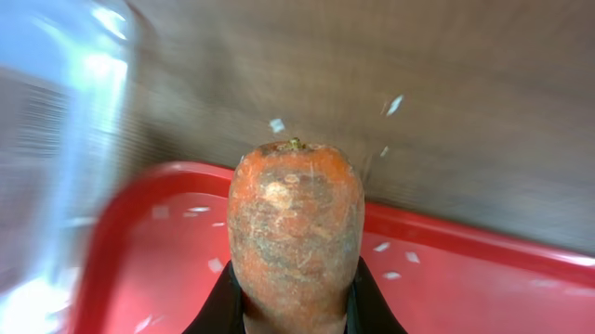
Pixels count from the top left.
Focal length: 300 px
measured depth of the spot at pixel (101, 248) (centimeters):
14
measured depth of the spot at pixel (373, 107) (centimeters):
16
measured depth of the spot at pixel (126, 222) (centimeters):
15
measured depth of the spot at pixel (41, 72) (centimeters):
15
measured depth of the spot at pixel (328, 271) (centimeters):
7
measured depth of the spot at pixel (59, 57) (centimeters):
15
straight-line distance the spot at pixel (59, 57) to the spot at pixel (41, 72) (centimeters):
1
spatial distance the spot at pixel (328, 271) to the spot at pixel (373, 107) (centimeters):
11
